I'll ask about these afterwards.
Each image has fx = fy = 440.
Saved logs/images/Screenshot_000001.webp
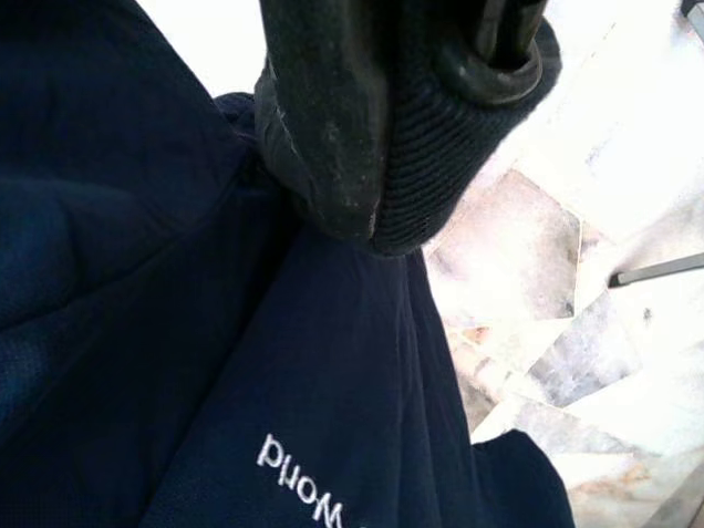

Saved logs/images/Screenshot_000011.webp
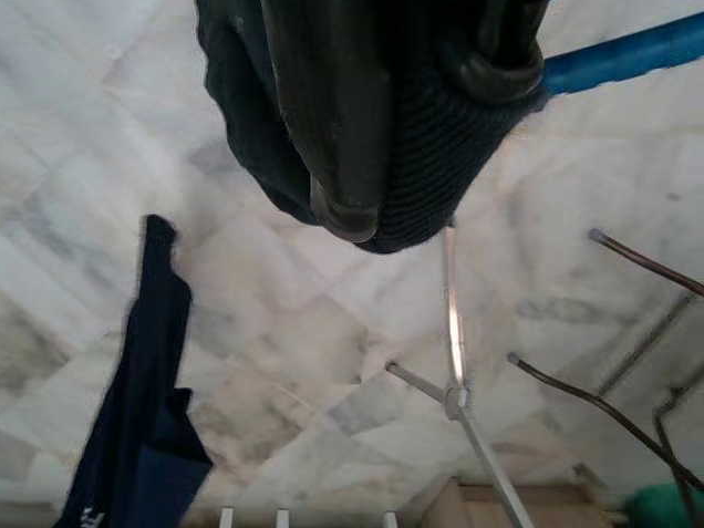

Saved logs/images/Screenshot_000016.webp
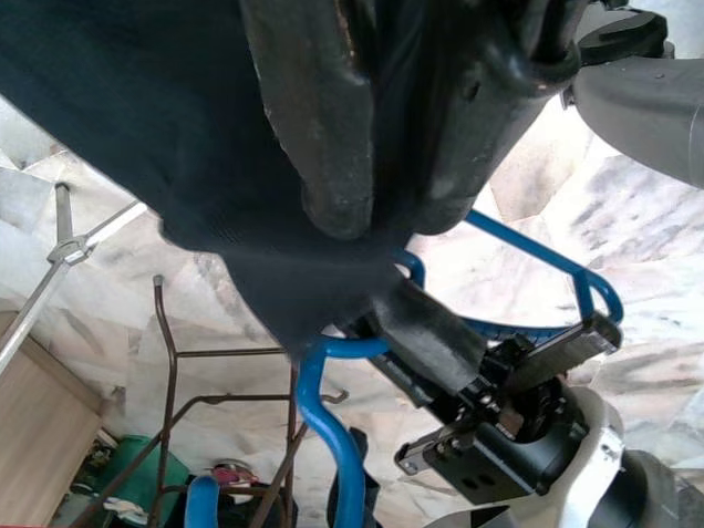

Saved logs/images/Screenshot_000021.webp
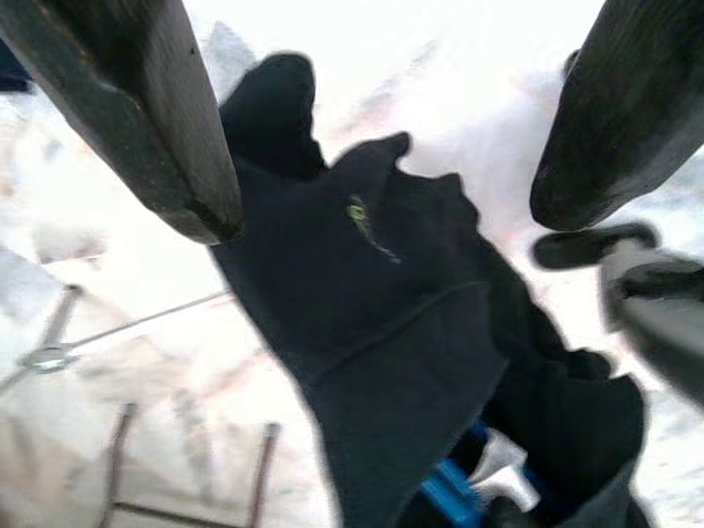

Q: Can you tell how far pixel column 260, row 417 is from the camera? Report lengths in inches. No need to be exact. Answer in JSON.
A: {"result_in": 41}
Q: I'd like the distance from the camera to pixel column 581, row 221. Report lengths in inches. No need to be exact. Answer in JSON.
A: {"result_in": 4}
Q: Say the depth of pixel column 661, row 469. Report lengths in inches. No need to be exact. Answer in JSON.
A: {"result_in": 35}
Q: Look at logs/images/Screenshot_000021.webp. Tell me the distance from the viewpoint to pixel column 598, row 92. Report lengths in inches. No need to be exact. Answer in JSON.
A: {"result_in": 3}
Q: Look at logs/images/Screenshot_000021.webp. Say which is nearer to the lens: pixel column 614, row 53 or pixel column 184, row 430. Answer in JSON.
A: {"result": "pixel column 614, row 53"}
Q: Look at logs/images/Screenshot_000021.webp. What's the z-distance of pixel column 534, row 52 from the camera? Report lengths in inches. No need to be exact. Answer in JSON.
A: {"result_in": 27}
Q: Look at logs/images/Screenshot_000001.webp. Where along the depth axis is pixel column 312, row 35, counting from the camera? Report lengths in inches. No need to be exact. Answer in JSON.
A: {"result_in": 3}
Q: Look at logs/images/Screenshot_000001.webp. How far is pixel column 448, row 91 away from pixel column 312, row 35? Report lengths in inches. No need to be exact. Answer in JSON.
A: {"result_in": 1}
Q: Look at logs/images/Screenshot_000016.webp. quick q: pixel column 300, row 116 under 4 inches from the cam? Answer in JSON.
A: {"result": true}
